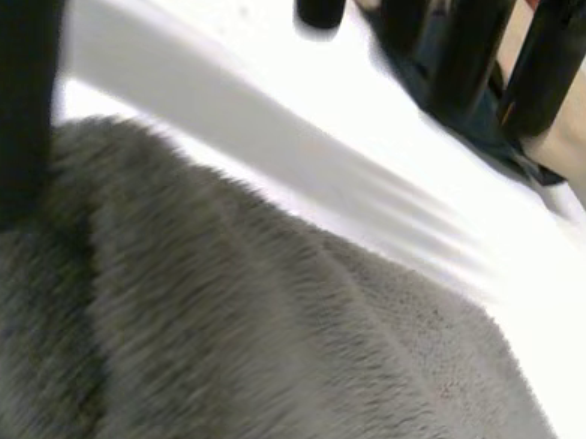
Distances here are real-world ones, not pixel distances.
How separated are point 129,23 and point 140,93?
0.177ft

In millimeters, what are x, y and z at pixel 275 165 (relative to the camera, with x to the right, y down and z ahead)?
(-9, -29, 316)

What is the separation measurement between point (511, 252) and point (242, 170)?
0.891 feet

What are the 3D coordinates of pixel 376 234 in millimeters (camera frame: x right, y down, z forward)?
(49, 9, 341)

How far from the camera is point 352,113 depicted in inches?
16.97

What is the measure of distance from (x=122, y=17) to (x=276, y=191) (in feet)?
0.396

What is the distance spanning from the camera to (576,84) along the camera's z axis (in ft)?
1.828

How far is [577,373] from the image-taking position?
1.316ft

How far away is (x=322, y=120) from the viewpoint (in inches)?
15.28

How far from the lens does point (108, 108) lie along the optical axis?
0.256 meters

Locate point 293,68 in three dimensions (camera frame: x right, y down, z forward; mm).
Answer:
(0, -105, 409)

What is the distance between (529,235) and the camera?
528mm

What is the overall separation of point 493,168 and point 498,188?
3.4 cm

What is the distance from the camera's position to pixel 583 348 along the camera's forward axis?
1.451ft

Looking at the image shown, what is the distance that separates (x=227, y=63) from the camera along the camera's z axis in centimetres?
35.0

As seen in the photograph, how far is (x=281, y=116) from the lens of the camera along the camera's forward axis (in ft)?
1.157

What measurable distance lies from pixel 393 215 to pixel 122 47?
187 millimetres
